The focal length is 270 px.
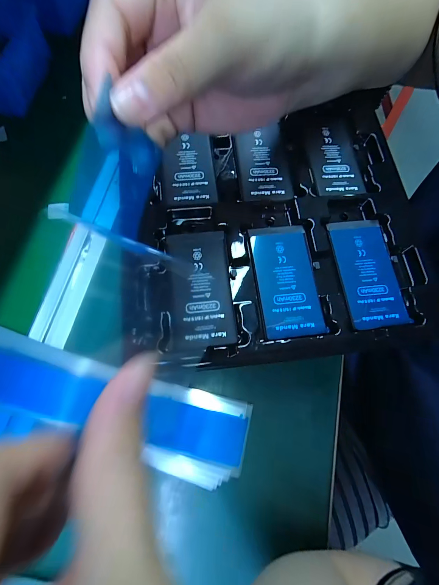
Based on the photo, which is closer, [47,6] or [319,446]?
[319,446]

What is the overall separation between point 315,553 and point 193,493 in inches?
4.37

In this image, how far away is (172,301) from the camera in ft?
0.622

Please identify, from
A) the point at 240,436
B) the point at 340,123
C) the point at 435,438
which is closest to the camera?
the point at 435,438

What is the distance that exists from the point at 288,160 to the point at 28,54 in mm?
404

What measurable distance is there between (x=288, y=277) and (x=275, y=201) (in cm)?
6.6

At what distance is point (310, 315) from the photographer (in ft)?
0.631

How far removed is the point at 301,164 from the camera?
229 mm

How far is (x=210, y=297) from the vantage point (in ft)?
0.630

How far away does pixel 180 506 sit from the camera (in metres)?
0.255

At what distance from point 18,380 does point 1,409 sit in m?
0.027

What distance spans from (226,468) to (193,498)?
0.041m

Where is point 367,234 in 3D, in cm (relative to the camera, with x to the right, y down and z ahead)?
(11.7, -4.6, 21.4)

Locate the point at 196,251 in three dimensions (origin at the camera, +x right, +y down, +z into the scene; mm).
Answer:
(-17, -30, 202)

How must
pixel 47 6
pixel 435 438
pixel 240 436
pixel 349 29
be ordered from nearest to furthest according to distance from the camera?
pixel 349 29
pixel 435 438
pixel 240 436
pixel 47 6

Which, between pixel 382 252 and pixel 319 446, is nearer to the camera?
pixel 382 252

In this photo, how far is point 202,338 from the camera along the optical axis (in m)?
0.183

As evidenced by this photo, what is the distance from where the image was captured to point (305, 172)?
0.743 ft

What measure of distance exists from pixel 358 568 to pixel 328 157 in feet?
1.069

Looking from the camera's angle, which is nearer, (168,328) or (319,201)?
(168,328)

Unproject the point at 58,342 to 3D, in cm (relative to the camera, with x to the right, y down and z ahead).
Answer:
(-17.2, 5.3, 29.0)

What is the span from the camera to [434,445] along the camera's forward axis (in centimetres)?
19.0

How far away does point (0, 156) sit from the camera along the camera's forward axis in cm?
36.9
